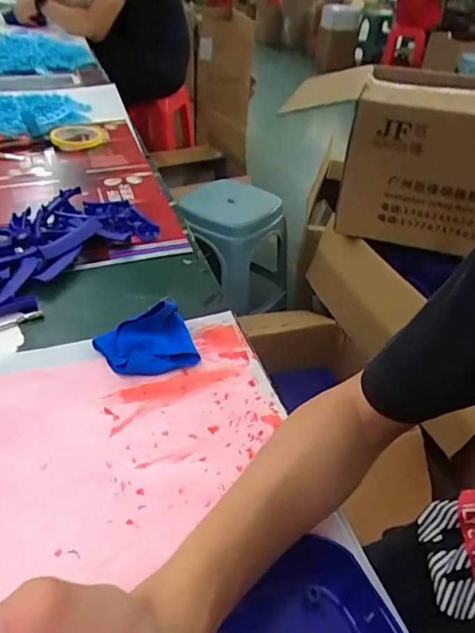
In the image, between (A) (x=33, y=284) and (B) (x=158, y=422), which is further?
(A) (x=33, y=284)

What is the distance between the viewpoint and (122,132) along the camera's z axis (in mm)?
1064

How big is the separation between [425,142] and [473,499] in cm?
87.1

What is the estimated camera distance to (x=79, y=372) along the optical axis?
19.14 inches

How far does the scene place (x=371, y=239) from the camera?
4.008 ft

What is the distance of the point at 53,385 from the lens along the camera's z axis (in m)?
0.47

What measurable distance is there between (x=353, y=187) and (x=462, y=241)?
0.946 ft

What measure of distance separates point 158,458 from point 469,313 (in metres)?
0.27

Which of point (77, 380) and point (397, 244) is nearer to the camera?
point (77, 380)

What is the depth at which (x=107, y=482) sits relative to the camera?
39.4cm

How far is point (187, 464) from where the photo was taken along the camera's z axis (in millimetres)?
410

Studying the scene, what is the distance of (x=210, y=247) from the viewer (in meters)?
1.54

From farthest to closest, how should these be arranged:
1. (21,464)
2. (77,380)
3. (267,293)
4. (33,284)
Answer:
(267,293) > (33,284) > (77,380) > (21,464)

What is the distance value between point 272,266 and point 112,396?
62.74 inches

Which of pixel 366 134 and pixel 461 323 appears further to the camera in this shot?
pixel 366 134

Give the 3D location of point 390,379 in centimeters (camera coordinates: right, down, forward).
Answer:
(10.8, 4.4, 34.7)

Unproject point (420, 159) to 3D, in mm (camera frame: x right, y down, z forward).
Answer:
(414, -356, 1119)

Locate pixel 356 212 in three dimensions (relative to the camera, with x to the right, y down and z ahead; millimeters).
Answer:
(294, -257, 1217)

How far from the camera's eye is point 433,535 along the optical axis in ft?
1.48

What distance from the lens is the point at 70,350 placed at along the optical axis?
1.704 feet

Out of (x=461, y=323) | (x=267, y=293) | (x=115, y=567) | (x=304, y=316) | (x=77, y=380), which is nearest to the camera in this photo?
(x=461, y=323)

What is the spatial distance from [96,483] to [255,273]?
1370 mm

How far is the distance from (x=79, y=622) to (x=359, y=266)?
117.8 cm
